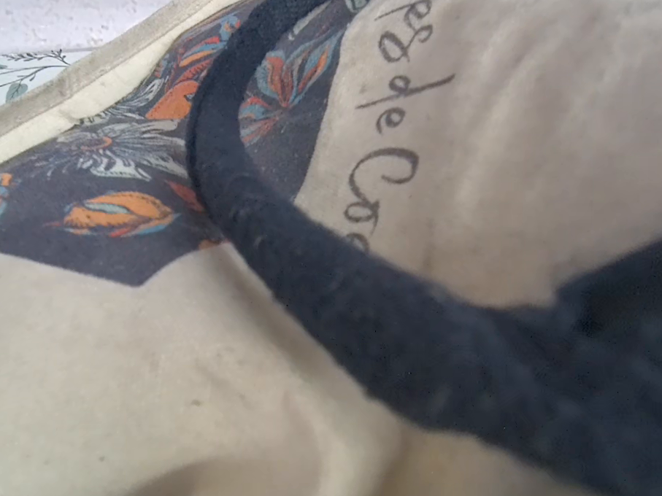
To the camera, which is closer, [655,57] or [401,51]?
[655,57]

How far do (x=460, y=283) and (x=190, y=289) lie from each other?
0.153ft

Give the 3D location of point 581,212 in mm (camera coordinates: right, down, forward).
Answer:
(32, -4, 78)

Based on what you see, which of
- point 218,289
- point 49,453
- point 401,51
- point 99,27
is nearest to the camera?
point 49,453

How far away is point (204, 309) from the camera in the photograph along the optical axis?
0.088m

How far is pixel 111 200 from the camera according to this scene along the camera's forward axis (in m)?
0.110

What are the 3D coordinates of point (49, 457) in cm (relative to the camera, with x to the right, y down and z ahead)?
(-4.6, 3.2, 7.0)

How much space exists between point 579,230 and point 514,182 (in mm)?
13

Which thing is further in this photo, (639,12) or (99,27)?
(99,27)

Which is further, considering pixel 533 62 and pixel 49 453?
pixel 533 62

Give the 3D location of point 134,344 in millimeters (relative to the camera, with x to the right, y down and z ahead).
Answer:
(-36, 16, 82)

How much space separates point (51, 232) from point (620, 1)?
0.113 metres

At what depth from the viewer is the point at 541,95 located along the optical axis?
0.094 metres

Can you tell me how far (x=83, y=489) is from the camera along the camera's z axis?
70 mm

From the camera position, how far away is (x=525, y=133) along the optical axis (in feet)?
0.297

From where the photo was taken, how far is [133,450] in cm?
7.3

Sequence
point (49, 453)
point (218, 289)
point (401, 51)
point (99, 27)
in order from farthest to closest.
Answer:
1. point (99, 27)
2. point (401, 51)
3. point (218, 289)
4. point (49, 453)

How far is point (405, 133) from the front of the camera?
11.0 centimetres

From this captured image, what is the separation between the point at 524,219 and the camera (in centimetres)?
8.3

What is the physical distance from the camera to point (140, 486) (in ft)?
0.233

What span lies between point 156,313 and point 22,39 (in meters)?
0.461

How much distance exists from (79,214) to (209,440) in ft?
0.199
